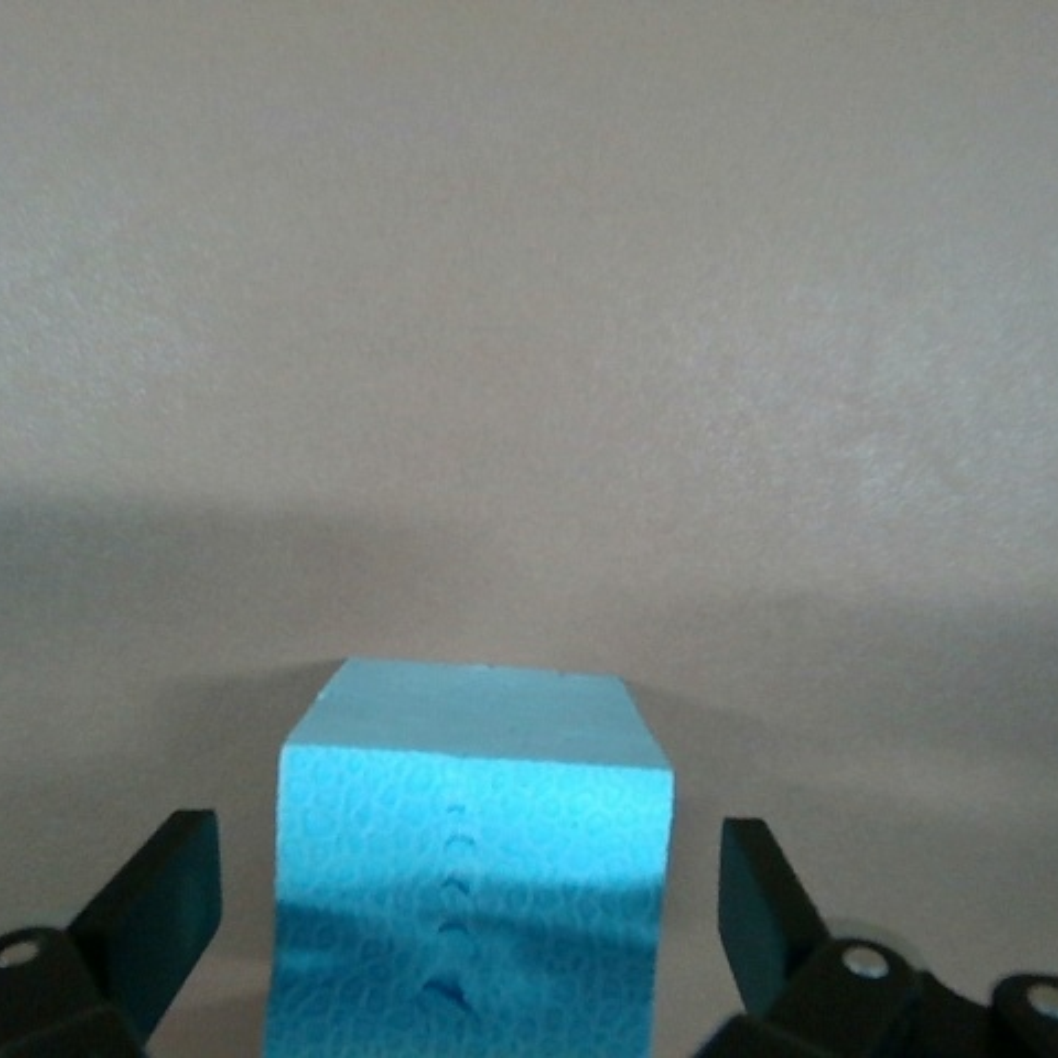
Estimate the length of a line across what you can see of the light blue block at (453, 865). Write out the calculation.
Real size ≈ 5.5 cm
Edge pixels: (278, 856), (663, 876)
Size in the image = sqrt((663 - 278)^2 + (876 - 856)^2) = 386 px
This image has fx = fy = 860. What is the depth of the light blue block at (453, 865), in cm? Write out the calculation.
Depth = focal length * real size / size in the image = 860 * 5.5 / 386 = 12.3 cm
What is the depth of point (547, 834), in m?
0.122
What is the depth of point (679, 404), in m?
0.181
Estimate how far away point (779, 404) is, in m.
0.182
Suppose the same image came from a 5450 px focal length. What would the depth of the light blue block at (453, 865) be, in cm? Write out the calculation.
Depth = focal length * real size / size in the image = 5450 * 5.5 / 386 = 77.7 cm
